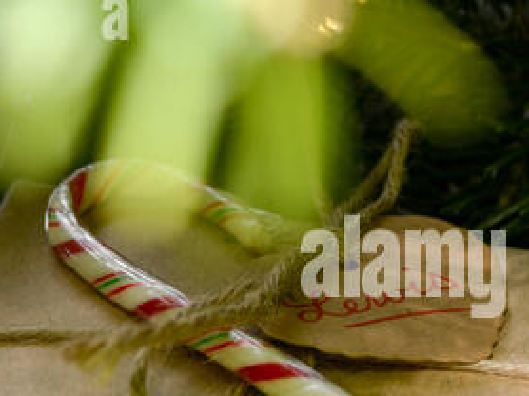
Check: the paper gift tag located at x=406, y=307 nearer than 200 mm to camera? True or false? false
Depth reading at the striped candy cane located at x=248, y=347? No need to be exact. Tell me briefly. 243 mm from the camera.
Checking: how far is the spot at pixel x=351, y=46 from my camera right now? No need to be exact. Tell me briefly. Somewhere near 290 mm.
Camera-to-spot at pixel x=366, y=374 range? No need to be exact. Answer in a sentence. It's 250 mm away.
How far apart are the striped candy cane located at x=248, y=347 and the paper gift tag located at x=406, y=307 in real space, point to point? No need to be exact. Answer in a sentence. That's roughly 41 mm.
